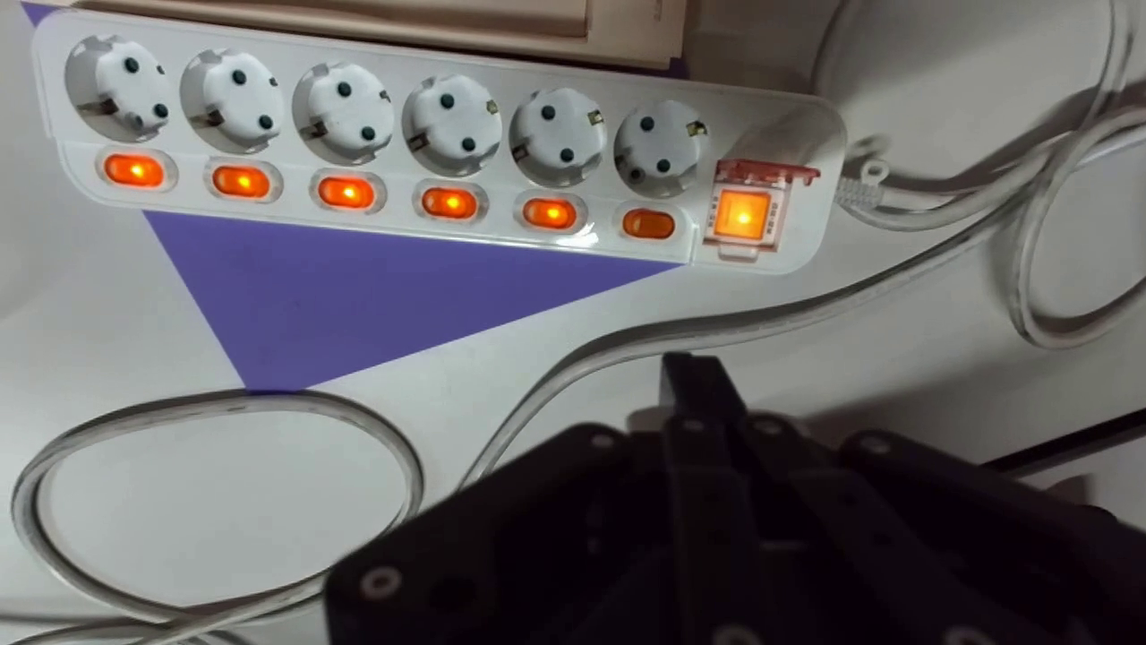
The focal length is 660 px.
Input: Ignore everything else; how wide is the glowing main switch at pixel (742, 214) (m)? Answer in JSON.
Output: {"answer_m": 0.021}
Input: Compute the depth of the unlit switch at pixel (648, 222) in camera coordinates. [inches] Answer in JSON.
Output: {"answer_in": 10.9}
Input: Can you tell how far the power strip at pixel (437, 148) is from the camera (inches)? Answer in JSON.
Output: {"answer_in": 11.0}
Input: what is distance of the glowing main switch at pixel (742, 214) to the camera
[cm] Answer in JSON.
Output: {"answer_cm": 27.3}
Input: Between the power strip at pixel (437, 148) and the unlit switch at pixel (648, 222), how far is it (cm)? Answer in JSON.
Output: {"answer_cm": 9.5}
